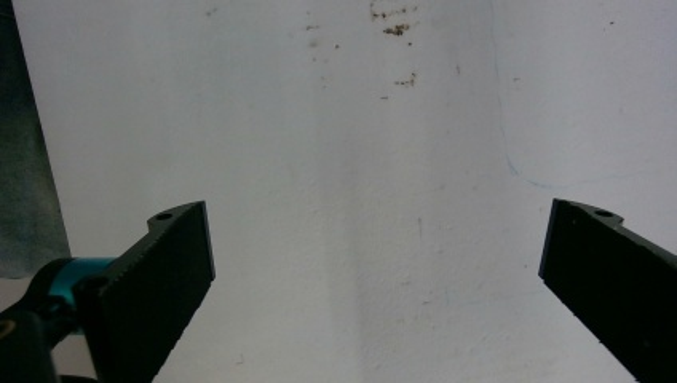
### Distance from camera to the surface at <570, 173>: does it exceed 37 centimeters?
no

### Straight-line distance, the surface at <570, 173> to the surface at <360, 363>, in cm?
19.7 centimeters

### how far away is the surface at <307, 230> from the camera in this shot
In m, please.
0.236 meters

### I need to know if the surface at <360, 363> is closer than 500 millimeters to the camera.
yes

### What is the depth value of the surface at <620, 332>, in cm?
7.2 centimeters

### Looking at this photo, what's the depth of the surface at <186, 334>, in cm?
24.1 centimeters

